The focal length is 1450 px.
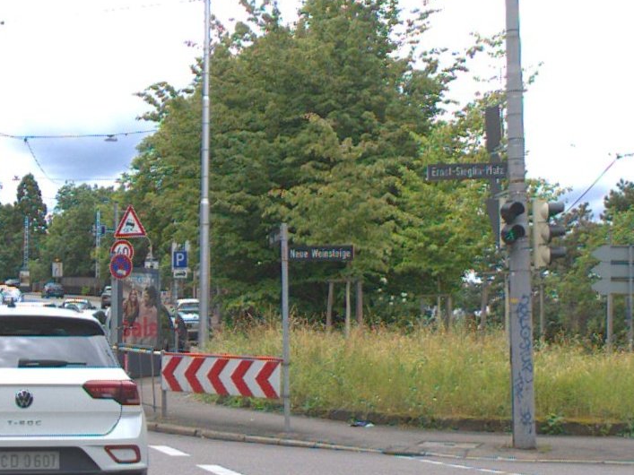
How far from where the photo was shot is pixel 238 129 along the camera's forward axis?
37514mm

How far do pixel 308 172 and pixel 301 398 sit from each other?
1554 centimetres

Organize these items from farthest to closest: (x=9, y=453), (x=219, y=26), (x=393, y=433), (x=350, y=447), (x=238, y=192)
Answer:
(x=219, y=26) > (x=238, y=192) > (x=393, y=433) > (x=350, y=447) > (x=9, y=453)

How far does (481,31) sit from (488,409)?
6.89m

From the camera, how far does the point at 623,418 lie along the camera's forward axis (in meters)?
21.3

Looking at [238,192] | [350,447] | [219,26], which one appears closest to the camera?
[350,447]

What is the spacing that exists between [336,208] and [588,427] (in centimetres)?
1065

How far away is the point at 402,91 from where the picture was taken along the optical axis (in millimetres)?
40943

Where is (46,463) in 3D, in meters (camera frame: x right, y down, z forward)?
(-1.63, 1.30, 8.60)

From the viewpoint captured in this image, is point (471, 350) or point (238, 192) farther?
point (238, 192)

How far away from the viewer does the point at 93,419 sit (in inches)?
343

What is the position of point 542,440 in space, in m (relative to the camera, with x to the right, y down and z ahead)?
(3.00, 2.59, 19.56)

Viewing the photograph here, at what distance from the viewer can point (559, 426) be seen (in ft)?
69.0

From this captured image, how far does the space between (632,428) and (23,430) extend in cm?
1416

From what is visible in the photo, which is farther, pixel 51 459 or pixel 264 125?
pixel 264 125

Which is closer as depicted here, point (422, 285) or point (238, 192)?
point (238, 192)

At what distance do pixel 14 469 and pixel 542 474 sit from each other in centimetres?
802

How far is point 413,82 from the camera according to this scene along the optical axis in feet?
131

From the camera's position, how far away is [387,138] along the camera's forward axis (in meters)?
36.6

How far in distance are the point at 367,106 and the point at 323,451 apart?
22734 millimetres

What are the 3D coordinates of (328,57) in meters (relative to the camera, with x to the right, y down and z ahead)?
(0.28, -4.51, 38.56)

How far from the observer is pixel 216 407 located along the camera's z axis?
22.9 meters

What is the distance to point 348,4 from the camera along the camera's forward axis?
40166 millimetres
